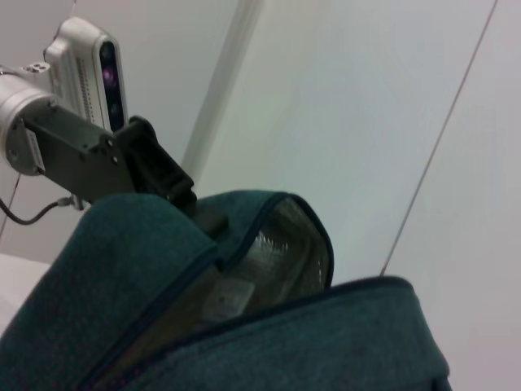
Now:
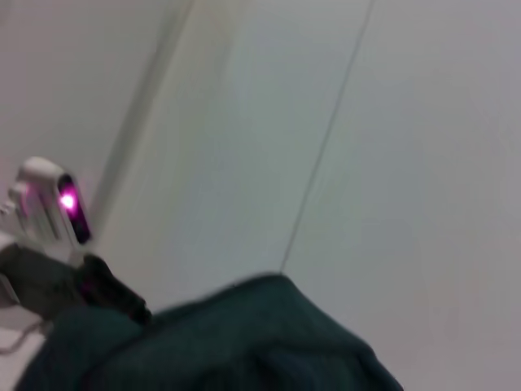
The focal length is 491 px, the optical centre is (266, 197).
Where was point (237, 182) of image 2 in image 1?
[353, 110]
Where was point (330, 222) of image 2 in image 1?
[488, 169]
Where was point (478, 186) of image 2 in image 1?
out of view
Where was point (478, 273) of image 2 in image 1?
out of view
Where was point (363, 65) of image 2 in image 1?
out of view
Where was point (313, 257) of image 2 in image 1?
[456, 217]
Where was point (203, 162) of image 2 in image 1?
[312, 84]
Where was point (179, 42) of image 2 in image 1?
out of view
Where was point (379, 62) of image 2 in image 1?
out of view
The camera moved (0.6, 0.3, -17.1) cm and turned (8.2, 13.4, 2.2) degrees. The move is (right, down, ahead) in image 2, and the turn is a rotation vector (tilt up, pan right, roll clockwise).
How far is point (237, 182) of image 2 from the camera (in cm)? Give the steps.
Same point in image 1: (353, 110)
Lens distortion: small
Corrected for the turn = (353, 110) rotated by (-8.2, -13.4, -2.2) degrees = (235, 181)
Parallax in x = 235 - 237 = -2 px, too small to triangulate
Depth by eye ≈ 85.3 cm
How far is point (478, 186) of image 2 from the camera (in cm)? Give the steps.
Same point in image 1: out of view, so can't triangulate
Depth by eye ≈ 53.4 cm
